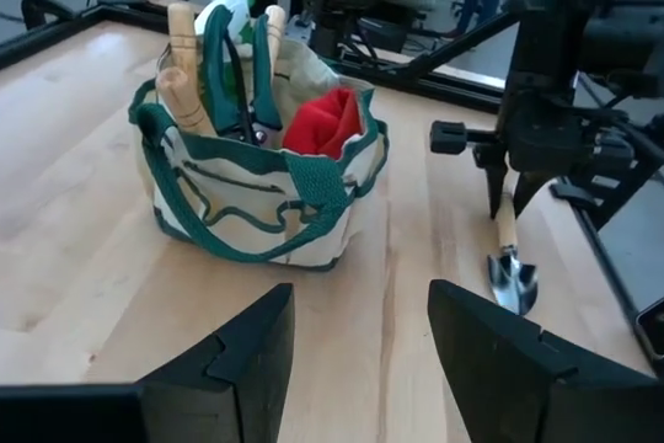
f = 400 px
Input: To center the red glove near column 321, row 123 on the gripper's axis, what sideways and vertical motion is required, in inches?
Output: 0.4 in left; 1.1 in up.
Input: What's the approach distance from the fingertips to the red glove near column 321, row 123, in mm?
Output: 173 mm.
